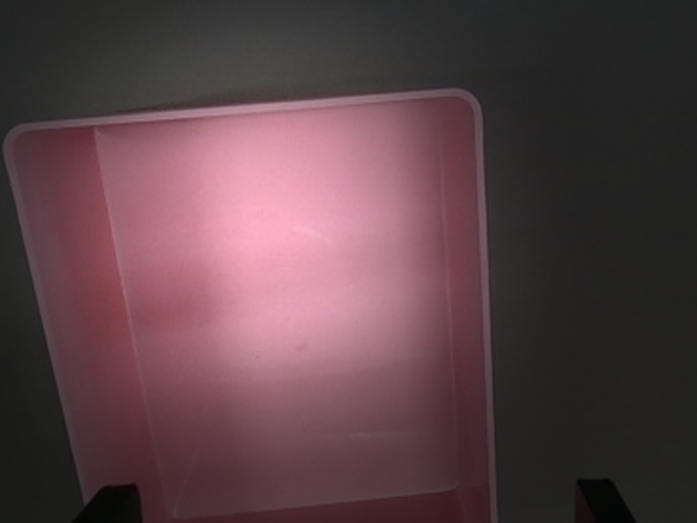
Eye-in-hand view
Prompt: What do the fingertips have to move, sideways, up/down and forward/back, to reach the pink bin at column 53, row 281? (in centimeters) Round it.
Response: left 18 cm, up 0 cm and forward 24 cm

